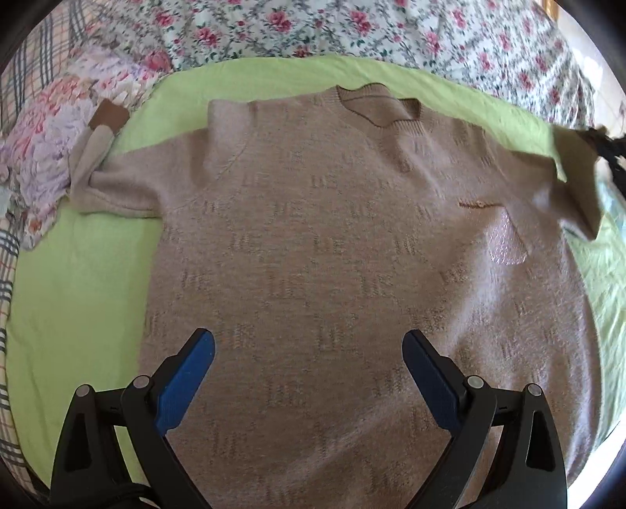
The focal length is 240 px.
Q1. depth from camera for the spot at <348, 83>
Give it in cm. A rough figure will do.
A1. It's roughly 33 cm from the lens.

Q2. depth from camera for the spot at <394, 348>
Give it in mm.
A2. The camera is 156 mm from the spot at <394, 348>.

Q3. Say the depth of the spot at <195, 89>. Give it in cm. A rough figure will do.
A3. I'd say 31 cm.

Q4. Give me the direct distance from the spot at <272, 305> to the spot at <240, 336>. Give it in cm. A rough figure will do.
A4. Close to 3 cm.

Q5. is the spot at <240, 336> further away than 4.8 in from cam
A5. Yes

